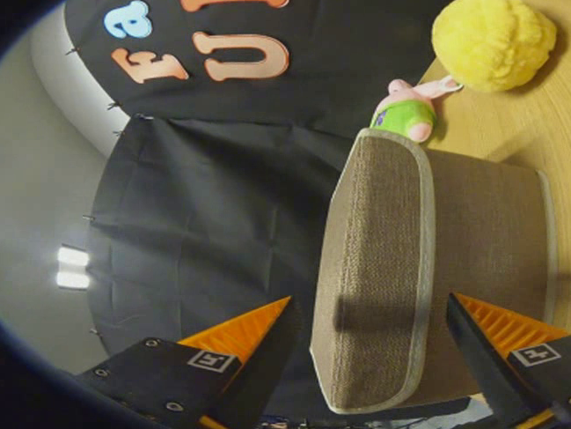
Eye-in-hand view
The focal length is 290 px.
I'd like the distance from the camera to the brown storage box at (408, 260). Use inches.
5.4 inches
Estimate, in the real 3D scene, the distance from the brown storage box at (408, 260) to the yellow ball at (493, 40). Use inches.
8.9 inches
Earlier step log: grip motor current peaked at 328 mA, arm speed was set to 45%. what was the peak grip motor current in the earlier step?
328 mA
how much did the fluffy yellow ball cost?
Can't tell its price from a photo.
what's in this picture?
A wrist-camera view of black and orange gripper fingers on either side of a brown fabric box, with a fluffy yellow ball and a small pink and green plush toy on a light wood surface, and a black backdrop with letters on it.
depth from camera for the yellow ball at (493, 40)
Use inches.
6.0 inches
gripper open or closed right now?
Open
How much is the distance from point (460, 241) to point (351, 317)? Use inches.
3.3 inches
